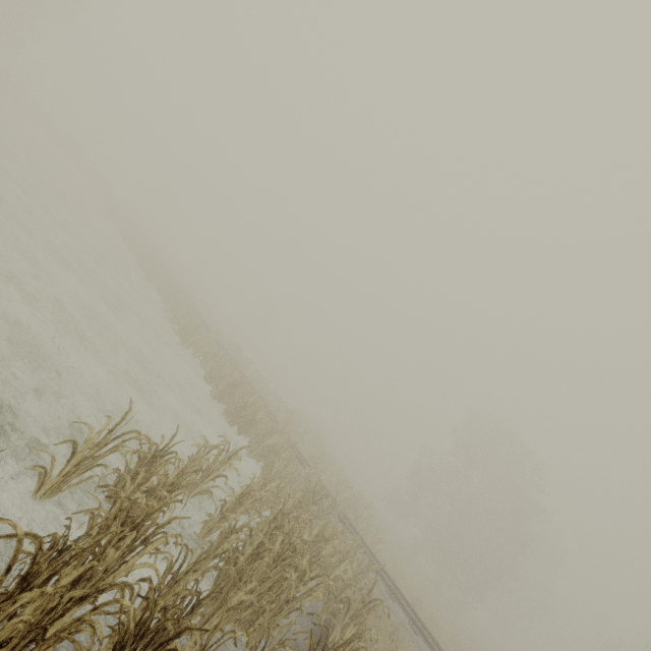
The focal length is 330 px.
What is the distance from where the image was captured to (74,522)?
479 centimetres

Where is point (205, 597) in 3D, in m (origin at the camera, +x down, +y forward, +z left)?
(3.16, 3.78, 1.39)

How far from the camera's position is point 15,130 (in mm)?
26312

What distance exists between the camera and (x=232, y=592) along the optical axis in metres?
4.98

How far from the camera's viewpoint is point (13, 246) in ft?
35.4

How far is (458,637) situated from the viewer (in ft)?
73.8

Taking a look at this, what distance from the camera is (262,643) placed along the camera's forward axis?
239 inches

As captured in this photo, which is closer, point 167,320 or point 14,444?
point 14,444

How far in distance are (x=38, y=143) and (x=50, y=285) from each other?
104ft

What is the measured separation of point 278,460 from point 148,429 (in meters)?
5.92

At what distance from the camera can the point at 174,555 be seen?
5930mm

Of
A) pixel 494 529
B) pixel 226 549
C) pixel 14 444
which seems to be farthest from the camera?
pixel 494 529

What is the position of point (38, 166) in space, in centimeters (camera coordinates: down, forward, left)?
(-1181, 2416, 2133)

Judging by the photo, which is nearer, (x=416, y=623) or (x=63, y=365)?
(x=63, y=365)

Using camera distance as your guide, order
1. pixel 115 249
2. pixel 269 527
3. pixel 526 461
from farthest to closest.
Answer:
pixel 526 461
pixel 115 249
pixel 269 527

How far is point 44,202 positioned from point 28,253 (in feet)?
31.7

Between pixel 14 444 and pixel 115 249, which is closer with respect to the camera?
pixel 14 444
